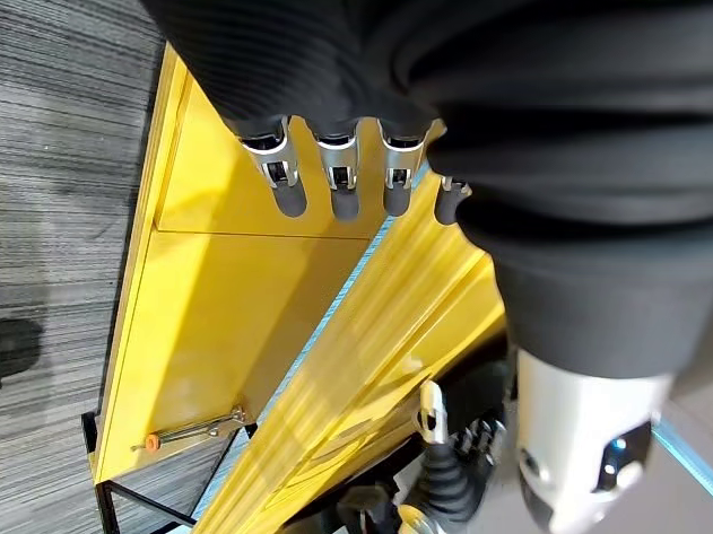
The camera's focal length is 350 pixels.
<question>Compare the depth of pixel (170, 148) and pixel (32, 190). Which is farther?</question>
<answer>pixel (32, 190)</answer>
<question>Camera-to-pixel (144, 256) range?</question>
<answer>51.5 centimeters</answer>
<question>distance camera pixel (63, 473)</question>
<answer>115.6 centimeters</answer>
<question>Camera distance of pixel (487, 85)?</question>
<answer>5.0 centimeters</answer>
